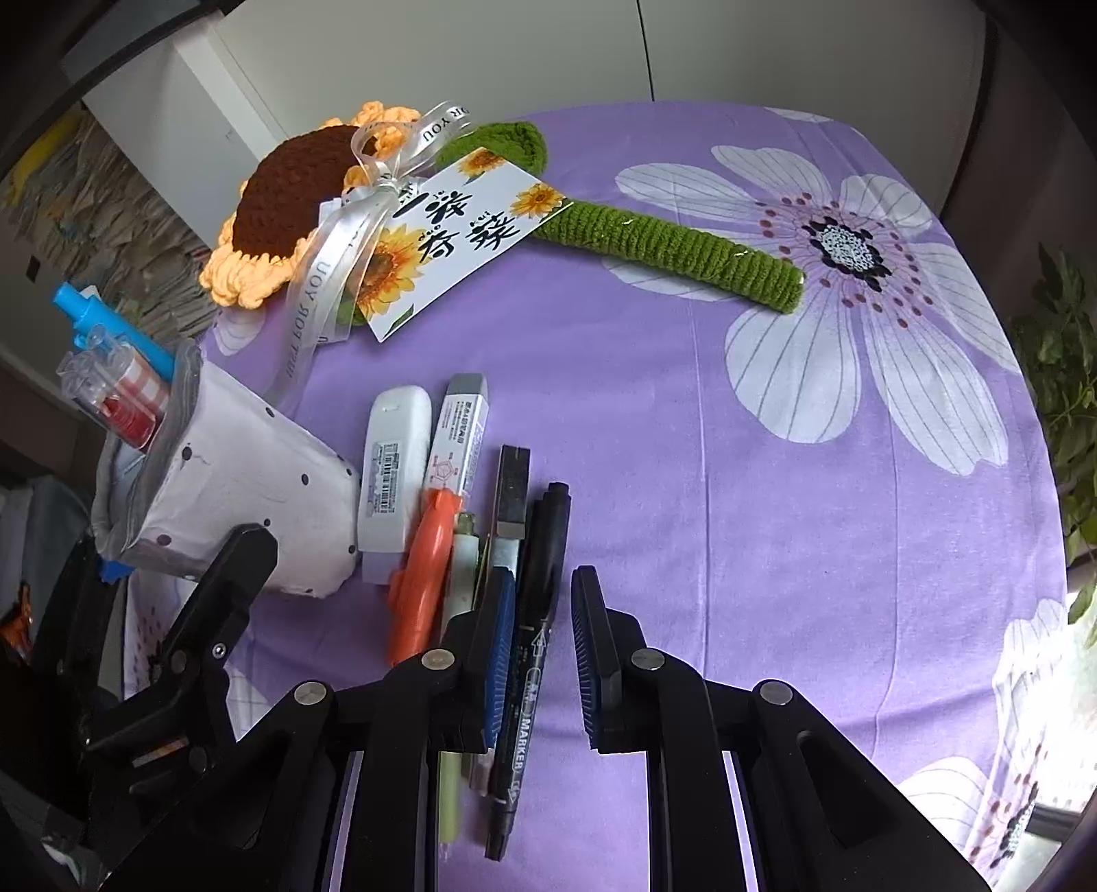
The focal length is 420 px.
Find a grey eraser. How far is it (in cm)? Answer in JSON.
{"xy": [456, 440], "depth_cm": 15.4}
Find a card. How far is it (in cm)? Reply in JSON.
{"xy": [446, 241], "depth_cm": 17.6}
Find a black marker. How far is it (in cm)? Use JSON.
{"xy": [532, 659], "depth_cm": 12.3}
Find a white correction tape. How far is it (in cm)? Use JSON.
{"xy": [395, 474], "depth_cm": 14.7}
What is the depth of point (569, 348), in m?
0.170
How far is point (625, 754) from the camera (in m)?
0.111
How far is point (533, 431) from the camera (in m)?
0.160
